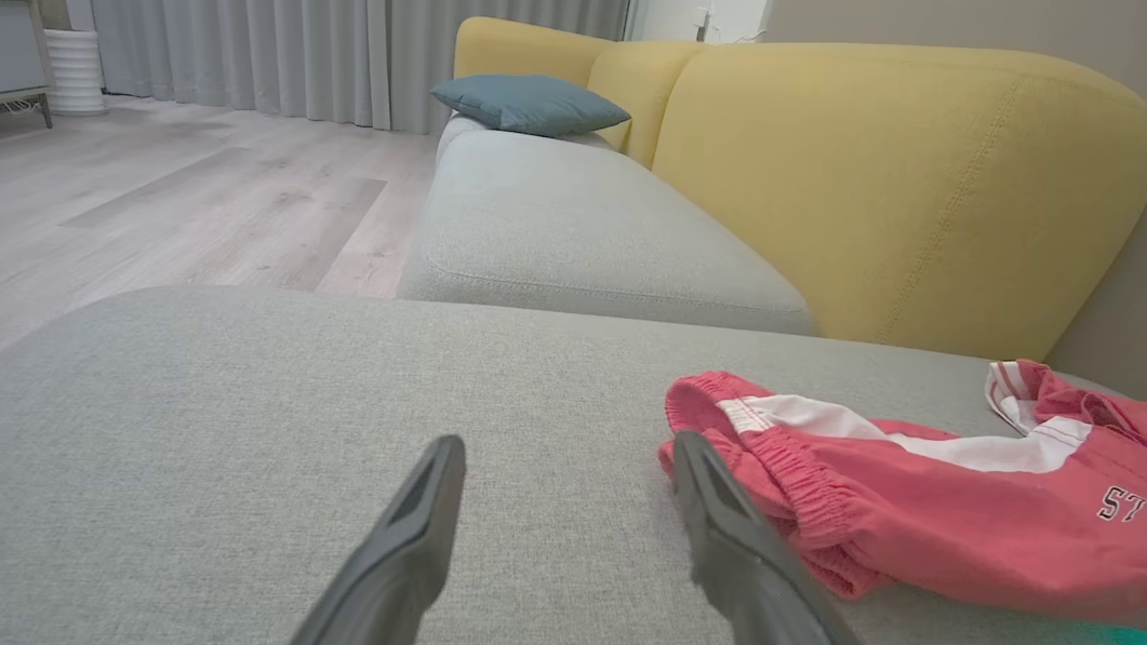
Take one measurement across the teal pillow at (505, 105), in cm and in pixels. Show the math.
Physical size ≈ 54.4 cm
Opposite edges: (447, 105), (615, 105)
Apparent size = 615 − 447 = 168 px
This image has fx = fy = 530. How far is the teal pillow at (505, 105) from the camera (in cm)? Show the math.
Depth = focal length × physical size / apparent size = 530 × 54.4 / 168 = 171.6 cm
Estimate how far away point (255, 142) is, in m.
2.487
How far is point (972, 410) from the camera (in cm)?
41.4
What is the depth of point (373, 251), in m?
1.540
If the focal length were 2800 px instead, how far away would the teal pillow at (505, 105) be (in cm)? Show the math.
Depth = focal length × physical size / apparent size = 2800 × 54.4 / 168 = 906.7 cm
